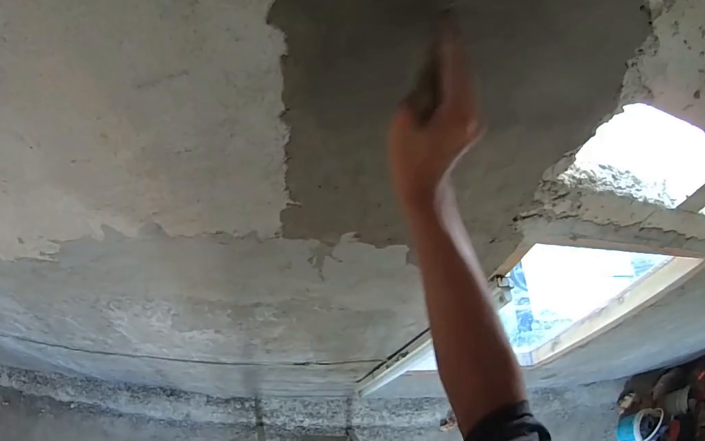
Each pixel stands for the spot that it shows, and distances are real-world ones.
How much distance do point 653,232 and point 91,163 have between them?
1.078m

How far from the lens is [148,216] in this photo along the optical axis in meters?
0.647

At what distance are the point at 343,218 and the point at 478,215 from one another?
22.9cm

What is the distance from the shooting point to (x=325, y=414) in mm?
2345

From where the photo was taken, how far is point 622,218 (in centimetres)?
72.0

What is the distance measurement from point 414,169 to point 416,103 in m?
0.055

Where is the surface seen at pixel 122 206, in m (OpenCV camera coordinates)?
(-0.371, -0.029, 0.616)

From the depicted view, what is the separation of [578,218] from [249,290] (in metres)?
0.725

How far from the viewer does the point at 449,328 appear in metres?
0.369

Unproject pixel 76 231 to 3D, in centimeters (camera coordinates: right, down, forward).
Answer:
(-51.0, 1.1, 66.5)

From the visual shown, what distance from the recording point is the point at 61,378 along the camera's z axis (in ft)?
6.494

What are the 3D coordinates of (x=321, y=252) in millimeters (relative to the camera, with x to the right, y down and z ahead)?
(-57, 60, 787)

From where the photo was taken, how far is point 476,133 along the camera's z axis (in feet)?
1.050

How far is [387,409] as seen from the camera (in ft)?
8.086

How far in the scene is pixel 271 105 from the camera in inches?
18.42

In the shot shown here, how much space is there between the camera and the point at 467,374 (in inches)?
14.32
